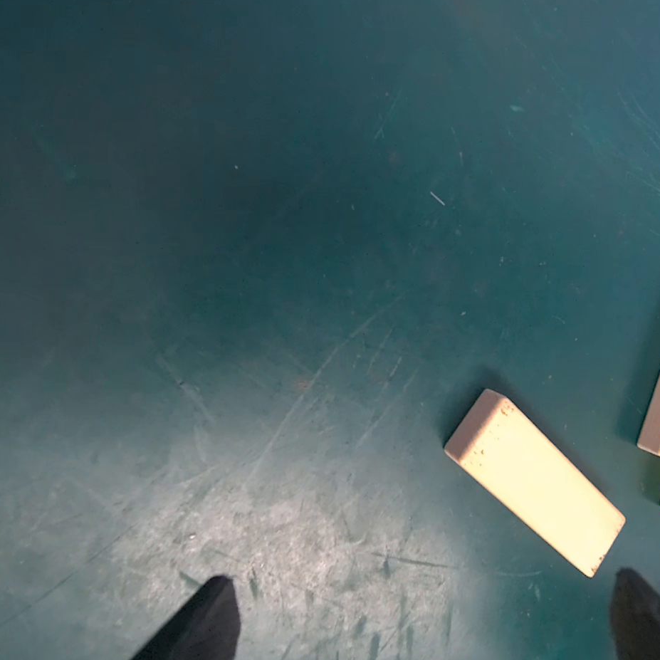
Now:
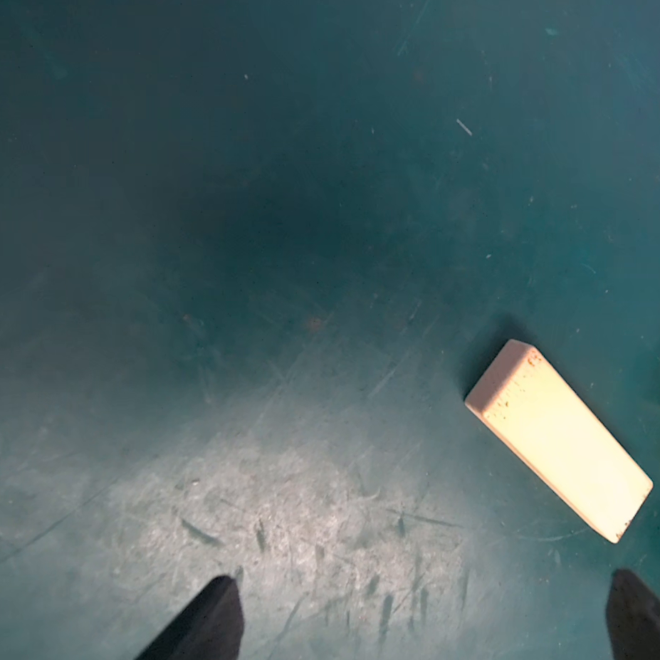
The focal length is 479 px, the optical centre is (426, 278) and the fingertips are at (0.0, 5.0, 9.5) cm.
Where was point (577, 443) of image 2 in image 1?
[551, 484]
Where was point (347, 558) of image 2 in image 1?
[335, 601]
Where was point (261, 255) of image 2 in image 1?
[252, 325]
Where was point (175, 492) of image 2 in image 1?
[173, 546]
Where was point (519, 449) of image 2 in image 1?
[496, 492]
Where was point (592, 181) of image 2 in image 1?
[558, 240]
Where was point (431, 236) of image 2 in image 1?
[409, 298]
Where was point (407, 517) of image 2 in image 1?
[392, 560]
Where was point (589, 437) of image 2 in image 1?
[561, 478]
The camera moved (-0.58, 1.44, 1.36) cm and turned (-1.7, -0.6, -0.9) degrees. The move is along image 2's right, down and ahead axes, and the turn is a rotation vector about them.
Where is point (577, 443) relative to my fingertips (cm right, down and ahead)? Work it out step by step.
In image 1: (551, 484)
Lens distortion: small, but non-square pixels can throw off triangulation
Estimated depth ≈ 17.6 cm
Right of the camera ≈ 5.6 cm
Down from the camera ≈ 5.7 cm
From the fingertips = (right, down, depth) - fingertips = (5.6, 5.7, 17.6) - (0.0, 5.0, 9.5) = (5.6, 0.7, 8.1) cm
Would closing now pinch that exact spot? no
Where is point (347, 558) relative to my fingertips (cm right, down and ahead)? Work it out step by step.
In image 1: (335, 601)
Lens distortion: small, but non-square pixels can throw off triangulation
Estimated depth ≈ 15.8 cm
Right of the camera ≈ -2.6 cm
Down from the camera ≈ 8.7 cm
From the fingertips = (right, down, depth) - fingertips = (-2.6, 8.7, 15.8) - (0.0, 5.0, 9.5) = (-2.6, 3.7, 6.3) cm
Would closing now pinch that exact spot? no
